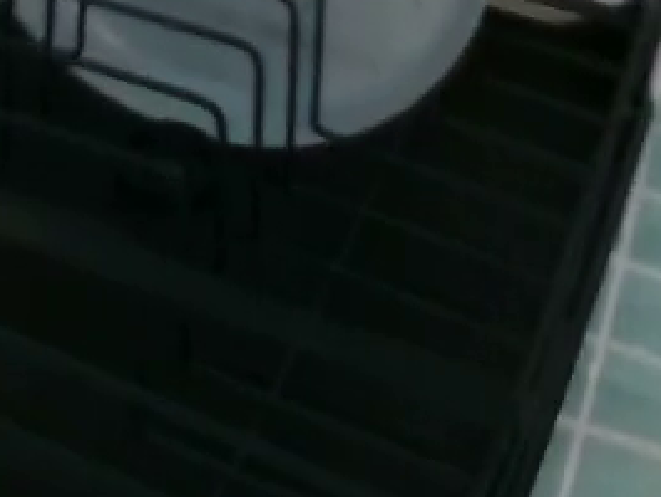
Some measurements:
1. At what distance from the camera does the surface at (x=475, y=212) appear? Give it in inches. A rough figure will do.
Approximately 20 in
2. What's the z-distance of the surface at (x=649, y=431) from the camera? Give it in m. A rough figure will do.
Approximately 0.46 m
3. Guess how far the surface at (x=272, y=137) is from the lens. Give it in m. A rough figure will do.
Approximately 0.53 m
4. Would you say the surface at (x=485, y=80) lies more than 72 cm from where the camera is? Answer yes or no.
No
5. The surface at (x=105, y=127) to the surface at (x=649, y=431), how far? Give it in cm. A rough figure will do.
Approximately 21 cm
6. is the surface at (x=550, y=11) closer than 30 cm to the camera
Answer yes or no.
No
